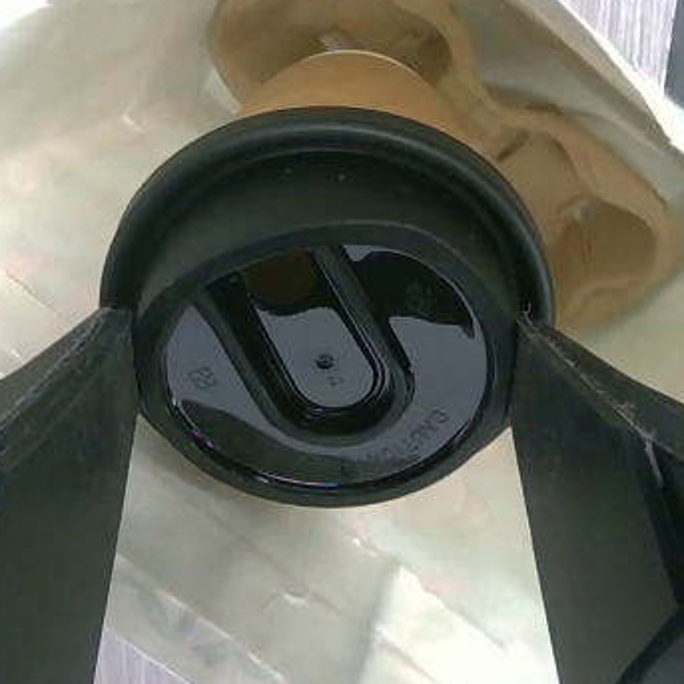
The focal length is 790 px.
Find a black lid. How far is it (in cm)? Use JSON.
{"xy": [326, 270], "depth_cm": 13.6}
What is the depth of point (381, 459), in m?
0.155
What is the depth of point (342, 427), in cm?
15.2
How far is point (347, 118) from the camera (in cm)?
13.5
